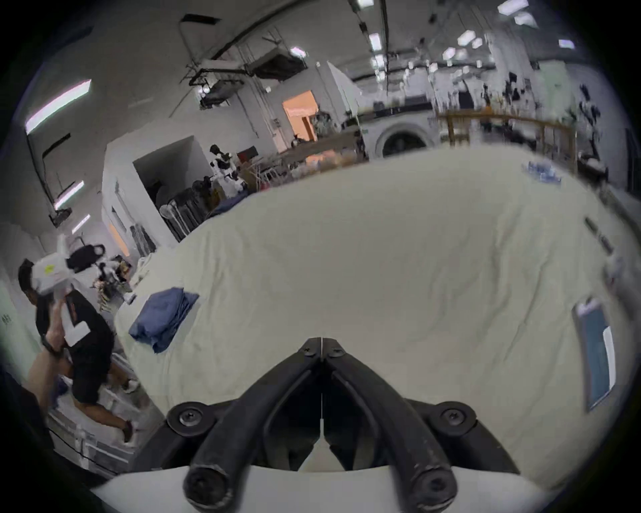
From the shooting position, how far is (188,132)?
11.583 ft

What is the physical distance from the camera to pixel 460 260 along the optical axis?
0.799 ft

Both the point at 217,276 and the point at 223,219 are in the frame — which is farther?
the point at 223,219

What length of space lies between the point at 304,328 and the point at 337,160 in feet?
6.78

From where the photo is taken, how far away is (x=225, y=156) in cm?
335.5

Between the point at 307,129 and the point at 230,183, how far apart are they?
3.92 metres

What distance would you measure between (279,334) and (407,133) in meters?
1.52

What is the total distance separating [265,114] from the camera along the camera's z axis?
4972mm

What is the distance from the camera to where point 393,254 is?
315 mm

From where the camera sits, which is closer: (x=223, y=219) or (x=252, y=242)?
(x=252, y=242)

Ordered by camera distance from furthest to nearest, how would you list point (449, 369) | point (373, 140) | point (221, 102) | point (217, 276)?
1. point (221, 102)
2. point (373, 140)
3. point (217, 276)
4. point (449, 369)

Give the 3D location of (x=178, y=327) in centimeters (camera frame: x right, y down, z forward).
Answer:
(-34.3, 17.1, 35.5)

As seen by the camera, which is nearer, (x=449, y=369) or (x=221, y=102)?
(x=449, y=369)

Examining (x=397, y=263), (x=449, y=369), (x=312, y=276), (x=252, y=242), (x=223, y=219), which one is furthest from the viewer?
(x=223, y=219)

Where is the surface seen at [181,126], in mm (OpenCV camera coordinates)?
(-3649, -3411, 3305)

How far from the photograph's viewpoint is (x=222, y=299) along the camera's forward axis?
38.5cm

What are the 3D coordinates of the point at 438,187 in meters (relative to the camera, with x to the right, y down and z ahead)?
(0.325, -0.192, 0.438)

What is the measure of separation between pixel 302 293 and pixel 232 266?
273mm

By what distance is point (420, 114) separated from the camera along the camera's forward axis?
98.3cm

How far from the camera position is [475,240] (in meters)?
0.26

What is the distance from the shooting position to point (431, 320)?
0.20 meters

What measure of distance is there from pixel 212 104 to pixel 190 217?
3.92 m

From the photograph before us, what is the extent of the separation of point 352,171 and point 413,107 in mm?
843
